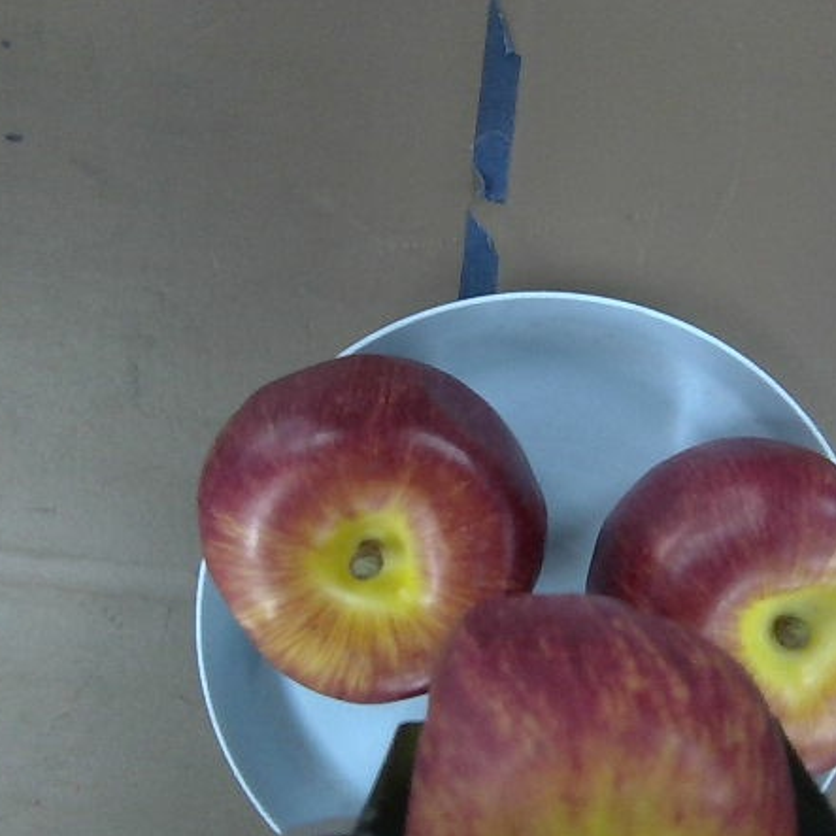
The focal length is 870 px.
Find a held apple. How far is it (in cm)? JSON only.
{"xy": [601, 787], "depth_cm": 10.6}
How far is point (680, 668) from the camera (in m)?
0.120
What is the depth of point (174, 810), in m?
0.262
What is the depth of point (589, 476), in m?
0.243
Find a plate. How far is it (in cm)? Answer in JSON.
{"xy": [612, 365], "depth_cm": 23.5}
